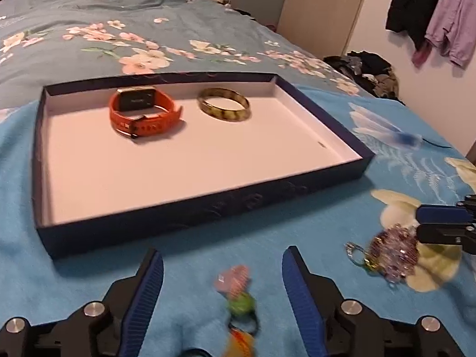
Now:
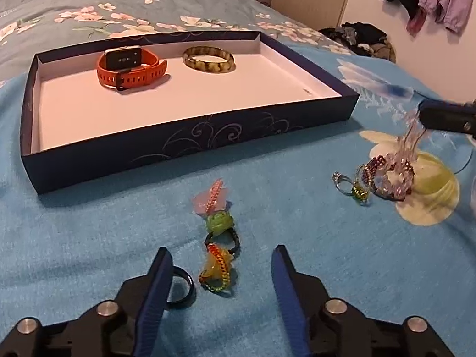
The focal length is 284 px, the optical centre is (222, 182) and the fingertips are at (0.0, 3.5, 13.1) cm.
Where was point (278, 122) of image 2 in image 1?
[297, 189]
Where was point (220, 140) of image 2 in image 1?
[239, 208]
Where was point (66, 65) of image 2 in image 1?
[76, 100]
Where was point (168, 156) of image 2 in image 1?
[187, 225]
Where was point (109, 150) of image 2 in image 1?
[127, 221]
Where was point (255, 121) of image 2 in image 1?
[275, 190]
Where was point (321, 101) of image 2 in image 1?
[339, 166]
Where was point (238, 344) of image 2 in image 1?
out of view
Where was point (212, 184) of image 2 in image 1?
[233, 263]
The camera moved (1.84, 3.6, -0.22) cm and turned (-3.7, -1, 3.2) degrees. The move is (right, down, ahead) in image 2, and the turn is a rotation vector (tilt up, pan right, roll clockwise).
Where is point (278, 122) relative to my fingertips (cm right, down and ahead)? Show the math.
Match in image 1: (297, 189)
Lens distortion: small
With the camera's turn undone = (297, 189) rotated by (3.7, 1, -3.2) degrees = (302, 166)
Parallax in y = 166 − 122 = 44 px
Pixels from centre = 166 − 182 = -16 px
Depth = (focal length × move down − pixels from centre × move ahead) / parallax = (284 × 3.6 − (-16) × (-0.22)) / 44 = (1022.4 − 3.52) / 44 = 1018.88 / 44 = 23.2 cm
Right of the camera ≈ 4.7 cm
Down from the camera ≈ -5.0 cm
Offset = (right, down, depth) − fingertips = (4.7, -5.0, 23.2) − (0.0, 3.5, 13.1) = (4.7, -8.5, 10.1) cm
Would the fingertips close on that exact spot? no
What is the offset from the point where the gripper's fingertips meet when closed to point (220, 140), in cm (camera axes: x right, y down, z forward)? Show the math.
Match in image 1: (239, 208)
Lens distortion: small
With the camera's turn undone = (239, 208) rotated by (3.7, 1, -3.2) degrees = (245, 188)
Parallax in y = 188 − 140 = 48 px
Pixels from centre = 188 − 182 = 6 px
Depth = (focal length × move down − pixels from centre × move ahead) / parallax = (284 × 3.6 − 6 × (-0.22)) / 48 = (1022.4 − (-1.32)) / 48 = 1023.72 / 48 = 21.3 cm
Right of the camera = (x − centre x) × depth / focal length = (220 − 222) × 21.3 / 284 = -0.1 cm
Down from the camera = (y − centre y) × depth / focal length = (140 − 182) × 21.3 / 284 = -3.1 cm
Offset = (right, down, depth) − fingertips = (-0.1, -3.1, 21.3) − (0.0, 3.5, 13.1) = (-0.1, -6.6, 8.2) cm
Would the fingertips close on that exact spot? no
